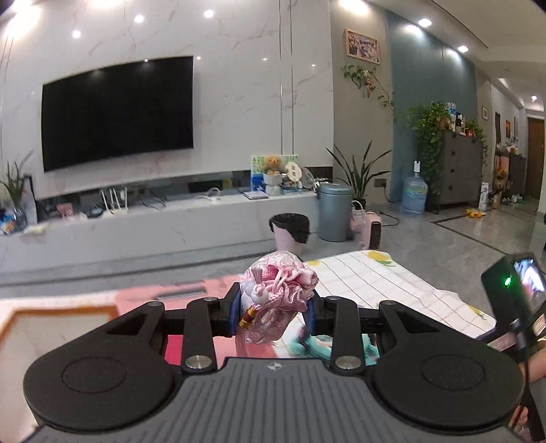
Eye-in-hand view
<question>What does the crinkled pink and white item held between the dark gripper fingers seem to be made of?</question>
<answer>It seems to be made of thin, shiny plastic film.</answer>
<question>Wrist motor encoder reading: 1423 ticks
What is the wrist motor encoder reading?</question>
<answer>The wrist motor encoder reads 1423 ticks.</answer>
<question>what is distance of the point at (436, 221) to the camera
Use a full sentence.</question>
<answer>Measured from the camera, the point at (436, 221) is 7.4 feet away.</answer>
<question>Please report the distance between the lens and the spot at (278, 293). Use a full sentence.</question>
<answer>From the lens, the spot at (278, 293) is about 0.4 feet away.</answer>
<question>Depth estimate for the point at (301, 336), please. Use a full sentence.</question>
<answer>In camera coordinates, the point at (301, 336) has a depth of 1.2 feet.</answer>
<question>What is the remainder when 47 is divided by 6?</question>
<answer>The remainder is 5.</answer>
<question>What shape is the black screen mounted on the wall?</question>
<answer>A wide rectangle</answer>
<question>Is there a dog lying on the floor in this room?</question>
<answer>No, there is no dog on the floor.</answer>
